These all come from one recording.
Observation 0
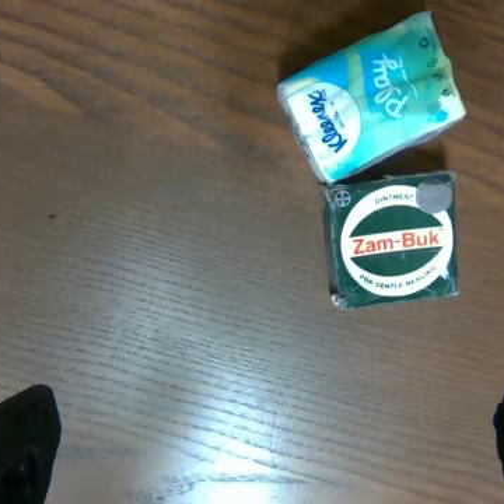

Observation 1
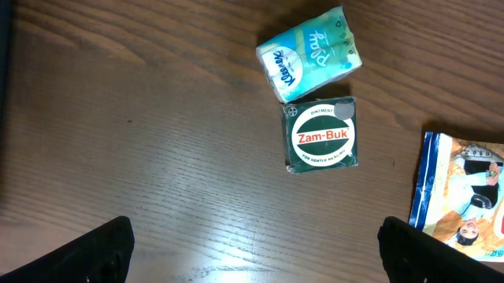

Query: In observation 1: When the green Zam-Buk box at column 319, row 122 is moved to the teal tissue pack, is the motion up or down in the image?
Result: Up
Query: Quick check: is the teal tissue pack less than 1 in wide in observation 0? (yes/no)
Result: No
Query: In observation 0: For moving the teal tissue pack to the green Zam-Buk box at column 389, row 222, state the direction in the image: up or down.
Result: Down
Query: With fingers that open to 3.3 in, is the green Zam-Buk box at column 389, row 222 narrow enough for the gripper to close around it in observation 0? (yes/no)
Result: Yes
